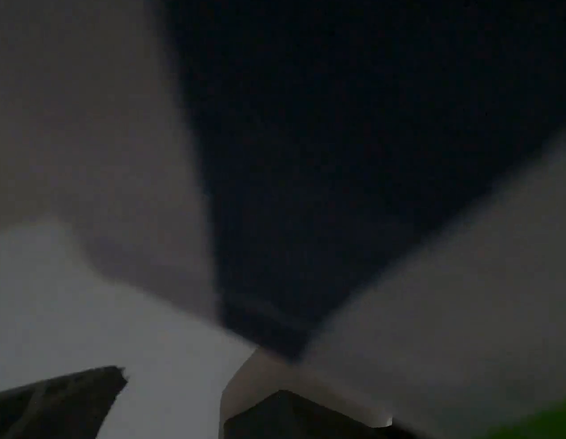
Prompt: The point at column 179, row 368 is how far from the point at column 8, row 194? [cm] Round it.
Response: ~19 cm

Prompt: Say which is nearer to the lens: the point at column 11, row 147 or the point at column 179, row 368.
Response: the point at column 179, row 368

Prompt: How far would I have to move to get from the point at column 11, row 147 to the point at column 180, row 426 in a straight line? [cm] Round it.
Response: ~27 cm

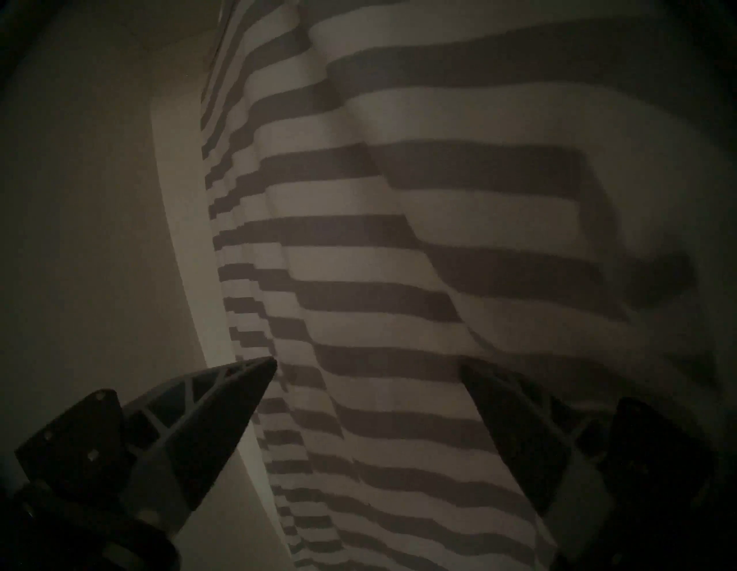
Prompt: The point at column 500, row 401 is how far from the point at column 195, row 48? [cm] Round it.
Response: ~52 cm

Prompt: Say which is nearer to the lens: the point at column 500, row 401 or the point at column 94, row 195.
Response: the point at column 500, row 401

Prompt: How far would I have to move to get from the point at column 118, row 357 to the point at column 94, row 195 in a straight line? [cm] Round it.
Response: ~16 cm

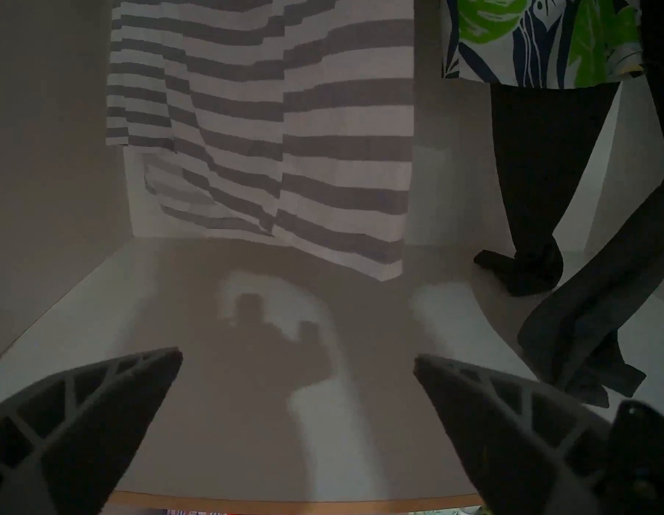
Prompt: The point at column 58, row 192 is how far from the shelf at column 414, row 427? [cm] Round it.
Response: ~51 cm

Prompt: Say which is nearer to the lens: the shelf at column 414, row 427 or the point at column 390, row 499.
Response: the point at column 390, row 499

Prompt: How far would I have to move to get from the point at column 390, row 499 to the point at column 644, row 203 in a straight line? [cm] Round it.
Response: ~33 cm

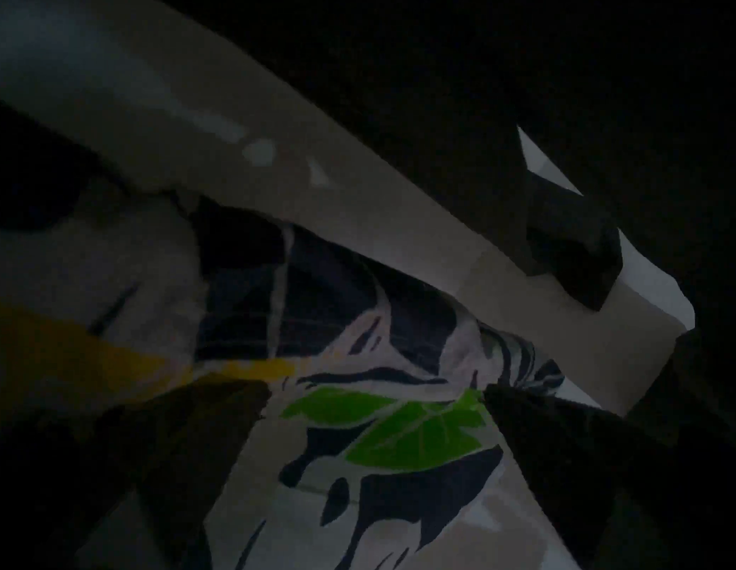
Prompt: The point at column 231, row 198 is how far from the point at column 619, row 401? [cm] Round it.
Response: ~52 cm

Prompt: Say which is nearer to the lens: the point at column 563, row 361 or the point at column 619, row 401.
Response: the point at column 619, row 401

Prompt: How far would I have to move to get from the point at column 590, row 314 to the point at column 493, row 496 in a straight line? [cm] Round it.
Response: ~30 cm

